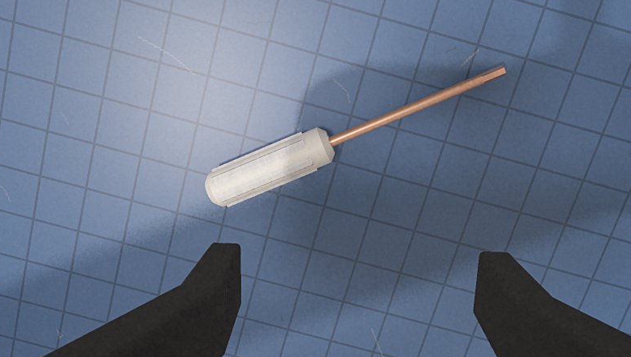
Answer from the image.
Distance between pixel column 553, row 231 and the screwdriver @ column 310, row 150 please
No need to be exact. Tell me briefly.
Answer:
Approximately 12 centimetres.
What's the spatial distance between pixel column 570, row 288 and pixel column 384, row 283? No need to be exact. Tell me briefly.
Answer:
Around 9 centimetres.
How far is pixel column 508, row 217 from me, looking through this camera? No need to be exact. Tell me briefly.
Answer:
About 26 centimetres.
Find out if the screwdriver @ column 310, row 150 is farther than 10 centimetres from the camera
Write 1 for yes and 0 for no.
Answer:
1
